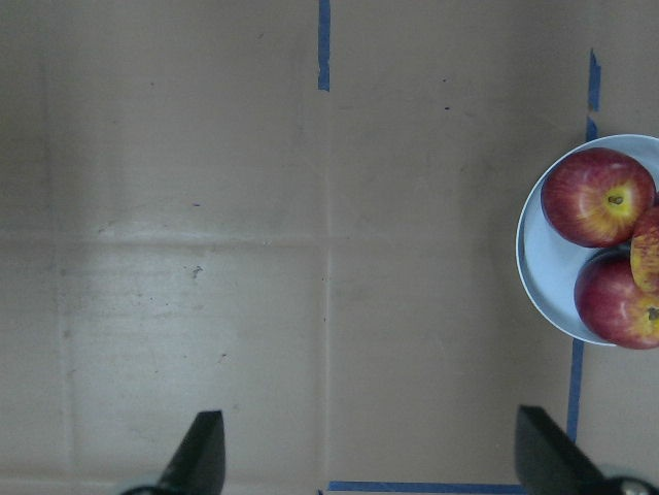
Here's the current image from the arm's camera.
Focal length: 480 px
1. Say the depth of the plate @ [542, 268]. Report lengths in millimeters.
Approx. 425 mm.
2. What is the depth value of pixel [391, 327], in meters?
Approx. 0.439 m.
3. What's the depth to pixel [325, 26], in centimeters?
Approx. 41.1 cm.
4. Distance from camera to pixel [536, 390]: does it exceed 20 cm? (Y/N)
Y.
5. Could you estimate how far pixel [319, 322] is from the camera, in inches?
Approx. 17.3 in.
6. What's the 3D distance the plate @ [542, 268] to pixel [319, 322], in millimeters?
Approx. 206 mm.
